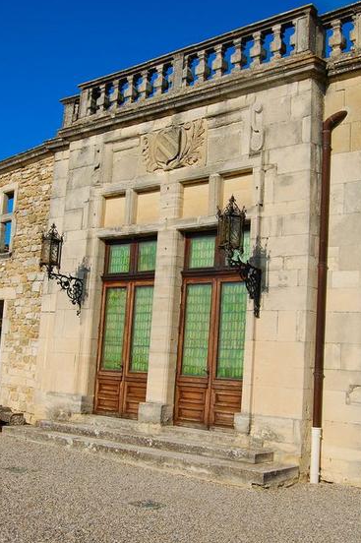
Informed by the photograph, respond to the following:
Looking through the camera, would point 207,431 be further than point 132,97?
No

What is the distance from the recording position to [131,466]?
773cm

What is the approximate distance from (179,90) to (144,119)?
72cm

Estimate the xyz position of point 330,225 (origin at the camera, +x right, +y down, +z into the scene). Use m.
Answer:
(1.79, -0.54, 7.72)

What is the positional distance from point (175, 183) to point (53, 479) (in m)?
4.37

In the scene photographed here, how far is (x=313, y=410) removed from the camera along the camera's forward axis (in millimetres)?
7434

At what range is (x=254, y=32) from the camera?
8632mm

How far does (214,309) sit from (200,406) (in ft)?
4.29

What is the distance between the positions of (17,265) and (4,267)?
497 mm

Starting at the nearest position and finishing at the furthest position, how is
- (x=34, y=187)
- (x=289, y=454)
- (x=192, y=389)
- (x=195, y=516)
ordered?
(x=195, y=516) < (x=289, y=454) < (x=192, y=389) < (x=34, y=187)

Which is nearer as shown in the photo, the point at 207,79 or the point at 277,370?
the point at 277,370

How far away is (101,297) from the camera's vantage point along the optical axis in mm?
9982

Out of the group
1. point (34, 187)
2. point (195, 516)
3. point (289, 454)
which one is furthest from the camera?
point (34, 187)

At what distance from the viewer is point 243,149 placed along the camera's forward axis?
27.9ft

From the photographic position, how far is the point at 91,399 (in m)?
9.80

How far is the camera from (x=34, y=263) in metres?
11.5

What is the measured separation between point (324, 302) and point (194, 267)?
213 cm

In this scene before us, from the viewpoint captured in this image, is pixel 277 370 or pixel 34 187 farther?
pixel 34 187

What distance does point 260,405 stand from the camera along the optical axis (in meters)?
7.76

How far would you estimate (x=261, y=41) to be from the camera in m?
8.58

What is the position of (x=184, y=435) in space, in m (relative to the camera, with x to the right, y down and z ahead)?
(0.05, 2.11, 8.33)

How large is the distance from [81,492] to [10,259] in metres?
6.79

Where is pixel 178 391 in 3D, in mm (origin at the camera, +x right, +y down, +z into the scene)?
(-27, 1632, 8844)
